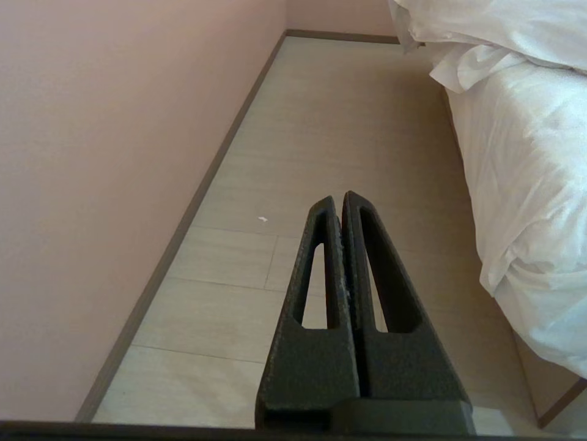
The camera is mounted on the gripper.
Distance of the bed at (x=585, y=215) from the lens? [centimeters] Approx. 42.9 centimeters.
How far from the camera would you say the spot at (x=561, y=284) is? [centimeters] Approx. 45.9 centimeters.
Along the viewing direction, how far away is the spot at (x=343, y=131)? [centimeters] Approx. 148.8 centimeters.
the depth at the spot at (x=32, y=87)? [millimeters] Approx. 540 millimeters.
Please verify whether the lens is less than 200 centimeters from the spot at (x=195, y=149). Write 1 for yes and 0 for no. 1
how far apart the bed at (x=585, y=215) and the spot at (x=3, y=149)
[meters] Approx. 0.697 meters.
